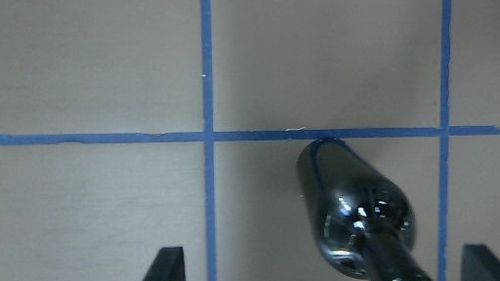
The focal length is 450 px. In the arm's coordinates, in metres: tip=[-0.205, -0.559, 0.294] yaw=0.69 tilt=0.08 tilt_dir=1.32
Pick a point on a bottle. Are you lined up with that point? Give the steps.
Bottle: pixel (355, 209)
Spot straight below the gripper: (278, 134)
Gap right in the picture ≈ 0.041 m
Gap up in the picture ≈ -0.025 m
Picture right, in the arm's axes = (cos(yaw), sin(yaw)) = (cos(0.69), sin(0.69)) = (0.771, 0.637)
Picture up, in the arm's axes = (-sin(yaw), cos(yaw)) = (-0.637, 0.771)
Move = gap right * picture right + gap up * picture up = 0.041 * (0.771, 0.637) + (-0.025) * (-0.637, 0.771) = (0.048, 0.007) m
New position = tip + move = (-0.205, -0.559) + (0.048, 0.007) = (-0.157, -0.552) m
Distance to move = sqrt(0.048^2 + 0.007^2) = 0.049 m
Lined up (within 0.02 m)? 0.049 >= 0.02, so no
